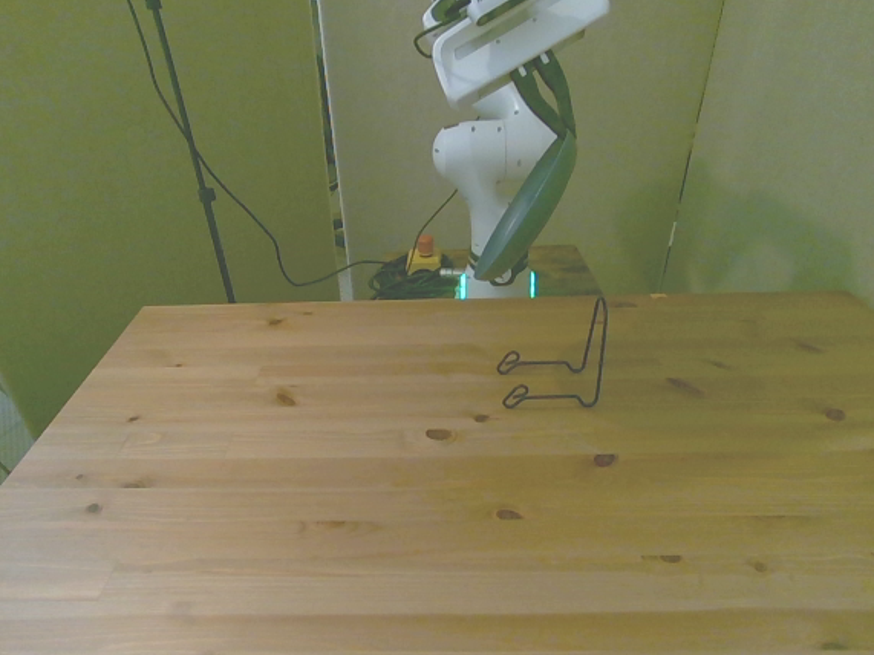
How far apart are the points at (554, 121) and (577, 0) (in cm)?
12.8
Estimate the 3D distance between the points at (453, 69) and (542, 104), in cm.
10.8
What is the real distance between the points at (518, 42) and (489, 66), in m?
0.040
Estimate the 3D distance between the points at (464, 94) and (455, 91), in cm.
2.0
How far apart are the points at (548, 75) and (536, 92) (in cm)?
2.2
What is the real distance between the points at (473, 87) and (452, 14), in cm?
8.0
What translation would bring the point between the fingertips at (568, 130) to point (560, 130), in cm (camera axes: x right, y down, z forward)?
-1.0, 0.2, -0.5
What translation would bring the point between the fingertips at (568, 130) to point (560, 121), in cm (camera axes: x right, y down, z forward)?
-1.1, -0.7, -0.9
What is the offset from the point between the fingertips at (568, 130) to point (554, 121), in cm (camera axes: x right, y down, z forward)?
-1.7, -0.7, -0.8
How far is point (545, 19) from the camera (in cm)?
64.8
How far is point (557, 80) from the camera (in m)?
0.652
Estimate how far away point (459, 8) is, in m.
0.659
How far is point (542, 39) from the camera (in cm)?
65.0
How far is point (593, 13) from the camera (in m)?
0.645
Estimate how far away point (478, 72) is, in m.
0.663
